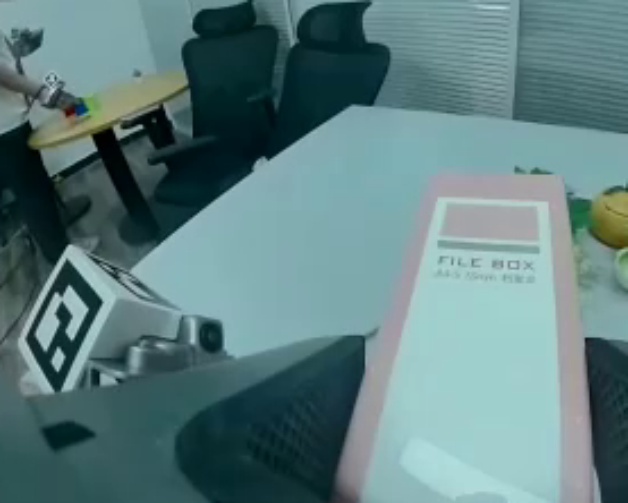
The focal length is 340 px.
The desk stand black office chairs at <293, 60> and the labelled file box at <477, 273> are 137.4 cm apart.
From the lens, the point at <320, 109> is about 116.7 cm away.
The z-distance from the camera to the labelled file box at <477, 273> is 9.6 cm.
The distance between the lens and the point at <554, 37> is 69.6 cm.
